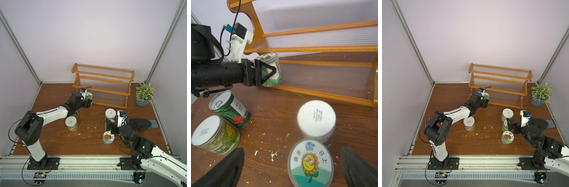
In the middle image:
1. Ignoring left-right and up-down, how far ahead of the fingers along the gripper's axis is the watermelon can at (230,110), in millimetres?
Approximately 216 millimetres.
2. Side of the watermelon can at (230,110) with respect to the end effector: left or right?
For the watermelon can at (230,110), it's left.
